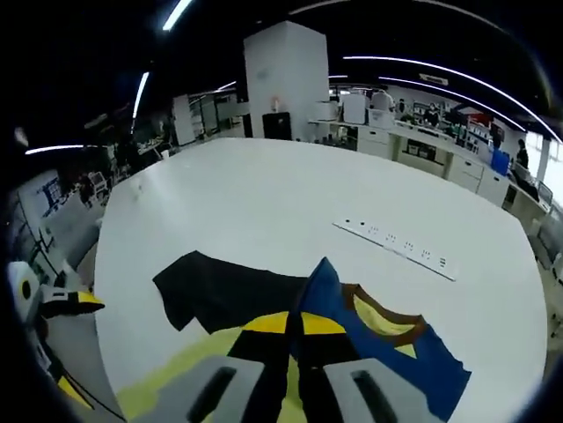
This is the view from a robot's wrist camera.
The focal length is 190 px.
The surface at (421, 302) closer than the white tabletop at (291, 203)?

Yes.

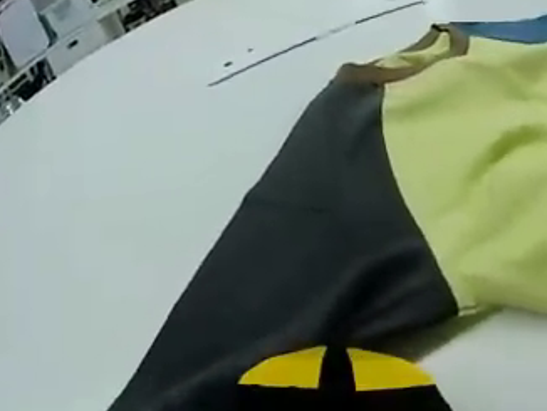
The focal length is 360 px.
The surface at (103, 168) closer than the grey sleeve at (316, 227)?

No.

